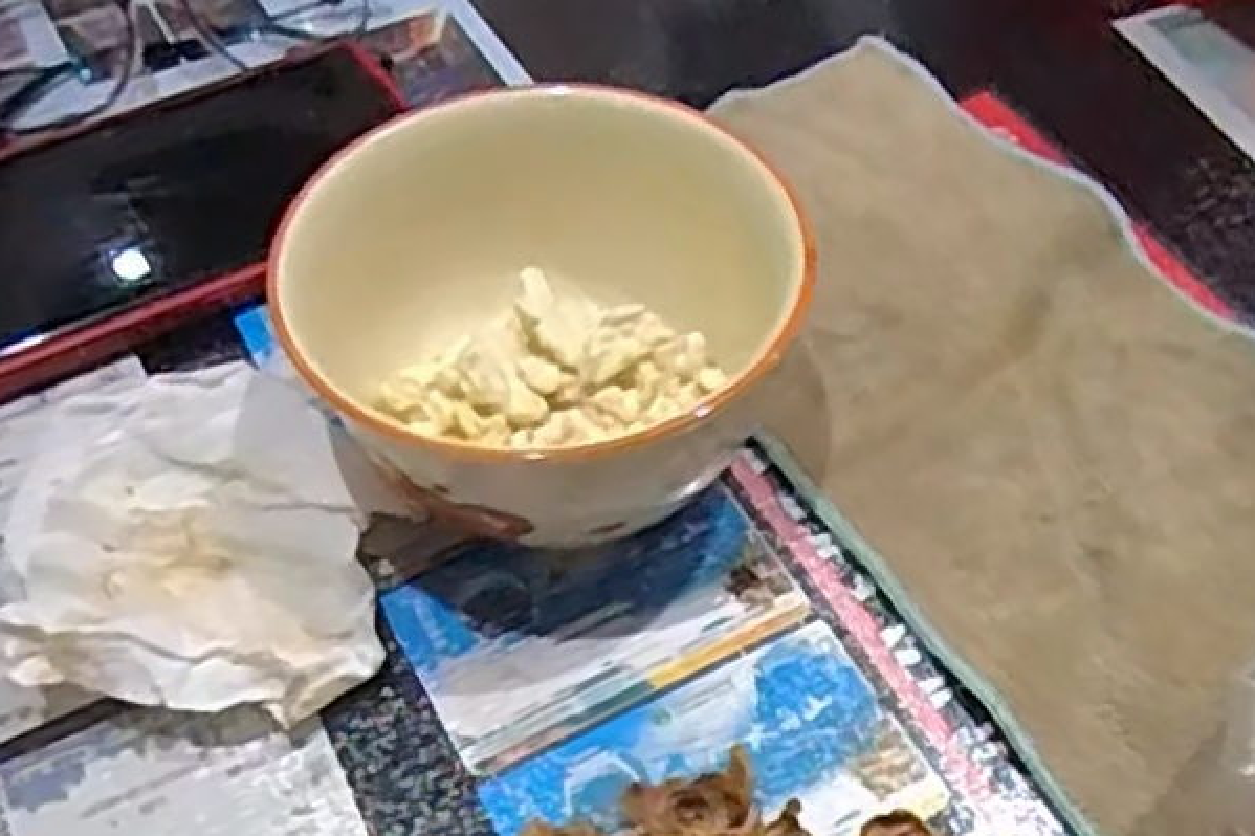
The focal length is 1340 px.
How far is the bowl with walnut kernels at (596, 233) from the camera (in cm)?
32.1
